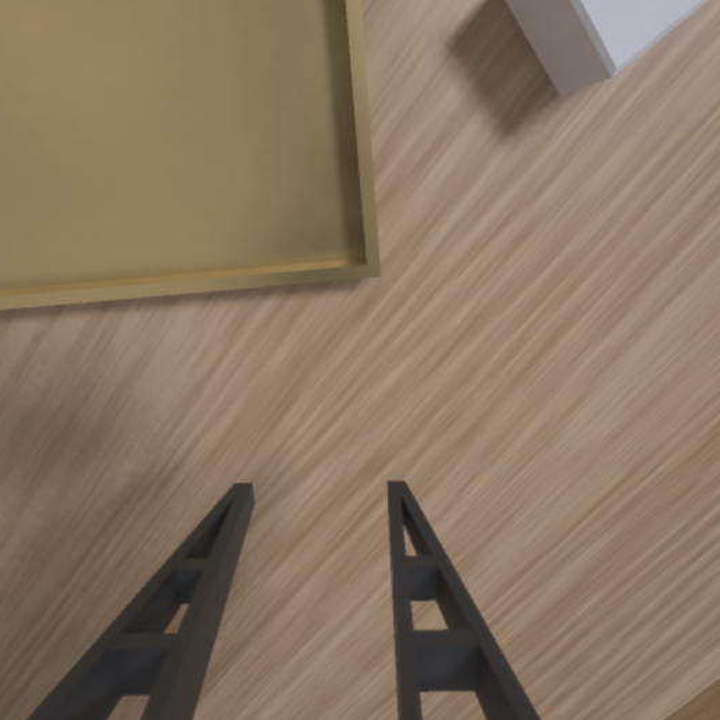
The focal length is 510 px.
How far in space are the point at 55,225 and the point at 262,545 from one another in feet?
0.381

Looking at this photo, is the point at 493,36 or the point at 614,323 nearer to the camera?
the point at 493,36

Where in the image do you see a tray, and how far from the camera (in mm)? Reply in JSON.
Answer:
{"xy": [173, 137], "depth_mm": 128}

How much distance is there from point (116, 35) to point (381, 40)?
0.062m

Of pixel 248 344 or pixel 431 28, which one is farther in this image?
pixel 248 344

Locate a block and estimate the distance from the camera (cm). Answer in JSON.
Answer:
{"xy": [600, 20], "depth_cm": 9.8}

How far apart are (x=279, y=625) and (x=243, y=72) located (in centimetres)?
17.9

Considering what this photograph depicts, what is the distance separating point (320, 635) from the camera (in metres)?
0.190

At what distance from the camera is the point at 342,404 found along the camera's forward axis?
0.158m

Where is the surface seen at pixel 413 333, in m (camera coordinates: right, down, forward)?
(0.016, -0.008, 0.150)

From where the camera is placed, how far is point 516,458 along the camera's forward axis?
6.53 inches

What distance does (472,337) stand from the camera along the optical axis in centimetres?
15.1

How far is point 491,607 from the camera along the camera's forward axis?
18.8 centimetres

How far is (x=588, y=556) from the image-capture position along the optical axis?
0.593ft

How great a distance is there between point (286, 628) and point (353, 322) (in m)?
0.120

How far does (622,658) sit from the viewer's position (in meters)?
0.199

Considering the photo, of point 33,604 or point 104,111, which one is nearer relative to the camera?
point 104,111

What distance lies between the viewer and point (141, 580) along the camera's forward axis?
0.588ft

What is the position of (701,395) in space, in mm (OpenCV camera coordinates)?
(108, 11, 159)
